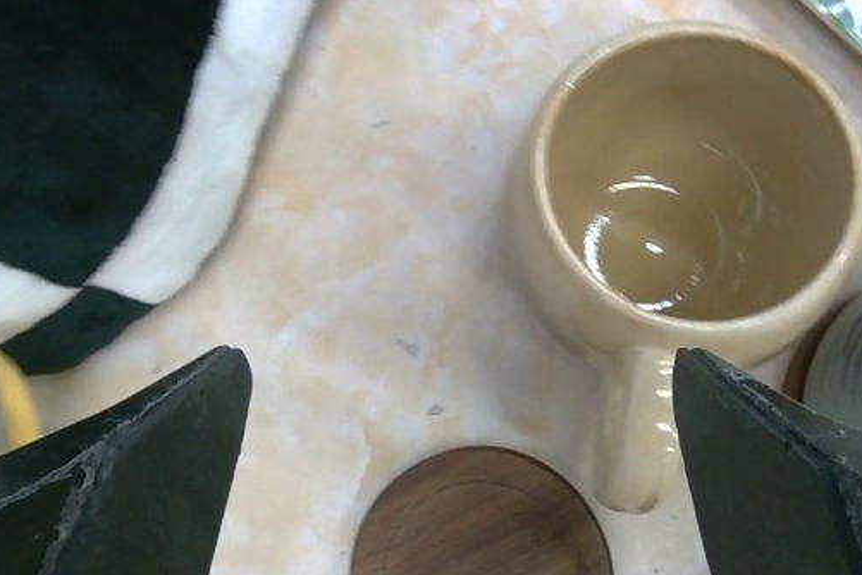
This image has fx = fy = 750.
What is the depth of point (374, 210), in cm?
29.2
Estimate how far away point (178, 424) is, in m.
0.114
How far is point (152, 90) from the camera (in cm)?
22.7
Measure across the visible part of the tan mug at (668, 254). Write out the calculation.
Actual span ~ 8.3 cm
Edges: (528, 132), (776, 348)
Span in the image = sqrt((776 - 528)**2 + (348 - 132)**2) = 329 px
